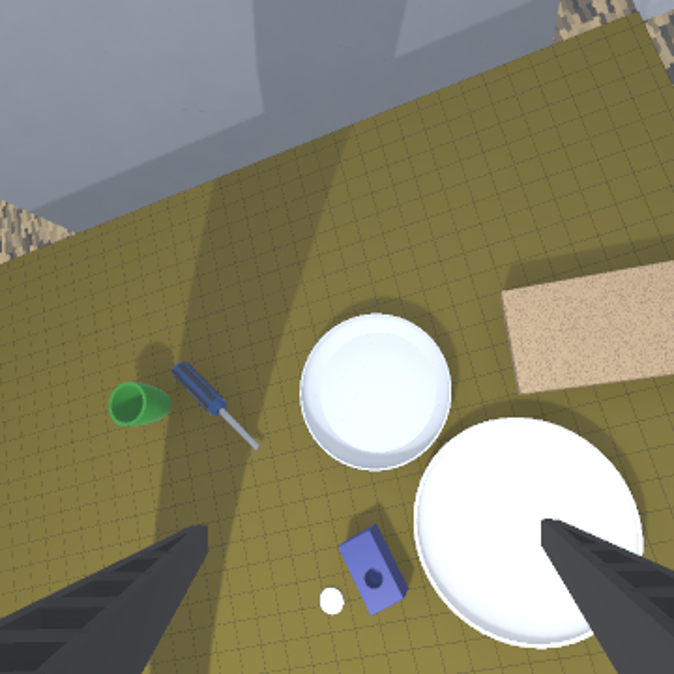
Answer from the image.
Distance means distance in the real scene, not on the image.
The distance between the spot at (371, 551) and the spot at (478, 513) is 4in.
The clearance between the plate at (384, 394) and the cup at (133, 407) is 6in.
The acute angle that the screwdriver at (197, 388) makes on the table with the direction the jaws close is 42 deg.
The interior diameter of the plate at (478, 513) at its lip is 7in.
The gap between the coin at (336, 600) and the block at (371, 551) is 1in.
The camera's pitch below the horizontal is 69 deg.
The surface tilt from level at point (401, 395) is 0 deg.
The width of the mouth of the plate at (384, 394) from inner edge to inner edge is 6in.
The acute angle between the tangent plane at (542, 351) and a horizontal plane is 0 deg.
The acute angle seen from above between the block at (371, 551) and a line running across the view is 61 deg.
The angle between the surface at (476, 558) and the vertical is 90 deg.
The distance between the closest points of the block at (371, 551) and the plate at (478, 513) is 1in.
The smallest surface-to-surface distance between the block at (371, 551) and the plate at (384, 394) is 2in.
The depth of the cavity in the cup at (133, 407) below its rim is 2in.
